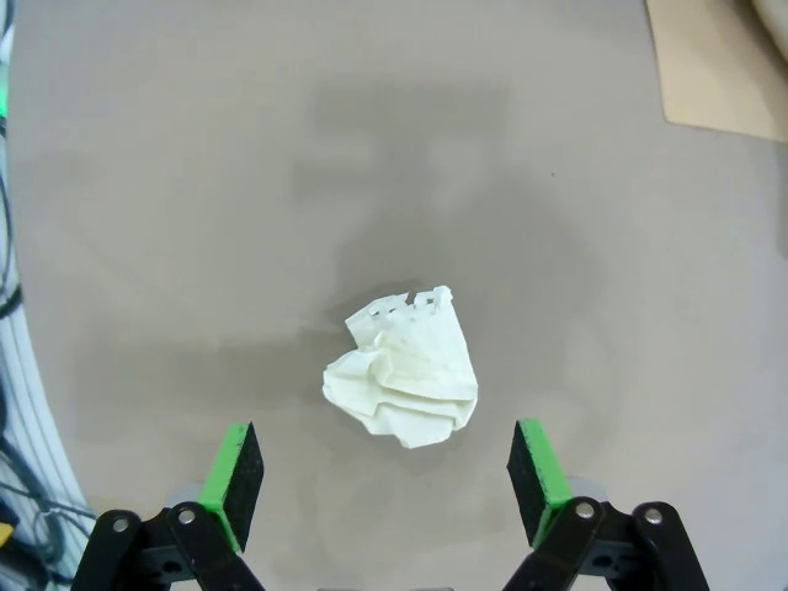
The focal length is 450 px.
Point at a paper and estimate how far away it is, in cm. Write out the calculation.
Location: (409, 384)
Edges: (376, 301), (416, 445)
Apparent size = √((416 - 376)² + (445 - 301)²) = 149 px
Actual size ≈ 6.1 cm
Distance = focal length · actual size / apparent size = 450 · 6.1 / 149 = 18.4 cm
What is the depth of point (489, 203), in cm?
17.8
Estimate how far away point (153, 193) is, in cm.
17.4
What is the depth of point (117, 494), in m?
0.213
